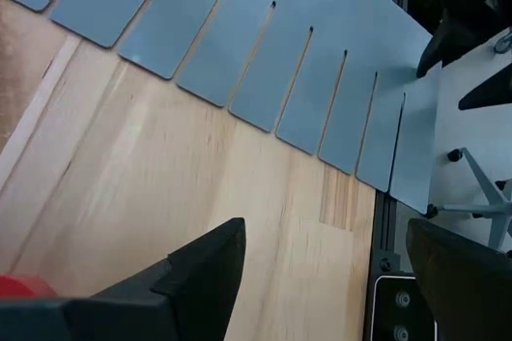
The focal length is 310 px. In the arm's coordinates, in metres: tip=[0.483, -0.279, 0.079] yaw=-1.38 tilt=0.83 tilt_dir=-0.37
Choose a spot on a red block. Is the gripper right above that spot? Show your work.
Red block: at (14, 286)
Spot straight below the gripper: (248, 249)
Error right in the image ≈ -0.094 m
Error up in the image ≈ -0.018 m
Image right, in the arm's axes = (cos(yaw), sin(yaw)) = (cos(-1.38), sin(-1.38)) = (0.190, -0.982)
Image up, in the arm's axes = (-sin(yaw), cos(yaw)) = (0.982, 0.190)
Move = error right × image right + error up × image up = -0.094 × (0.190, -0.982) + (-0.018) × (0.982, 0.190) = (-0.036, 0.089) m
Target = tip + move = (0.483, -0.279) + (-0.036, 0.089) = (0.447, -0.190) m
Length of the move = √((-0.036)² + 0.089²) = 0.096 m
Lined up (within 0.02 m)? 0.096 ≥ 0.02, so no
